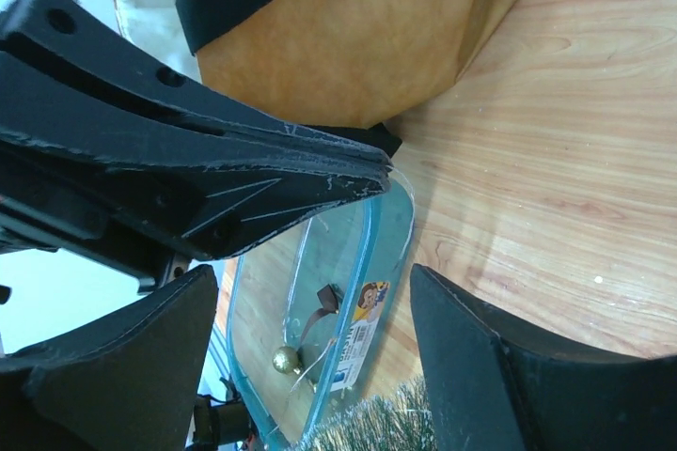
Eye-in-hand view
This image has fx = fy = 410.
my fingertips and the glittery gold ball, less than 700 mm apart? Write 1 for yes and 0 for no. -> 1
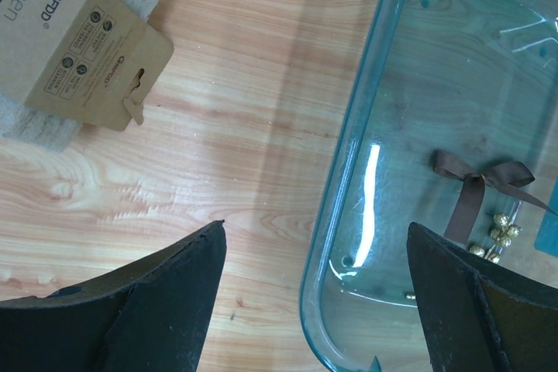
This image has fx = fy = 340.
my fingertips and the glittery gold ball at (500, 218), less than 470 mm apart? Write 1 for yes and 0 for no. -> 1
